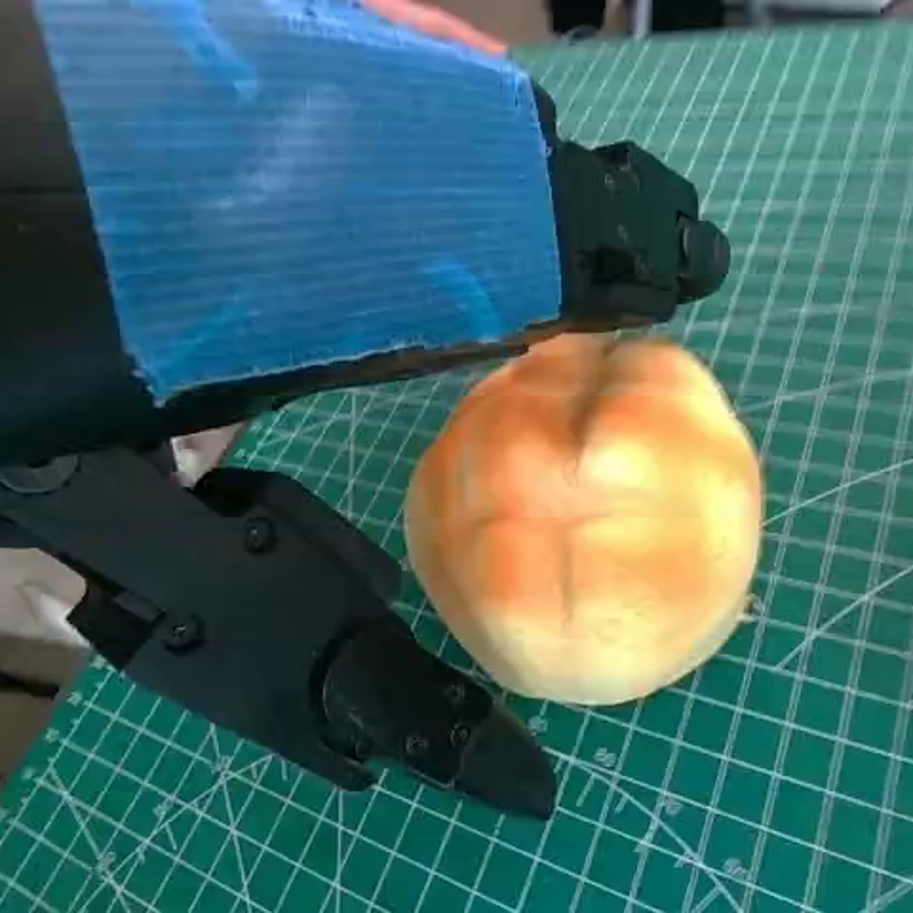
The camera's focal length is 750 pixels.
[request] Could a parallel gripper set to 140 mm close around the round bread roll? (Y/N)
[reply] Y
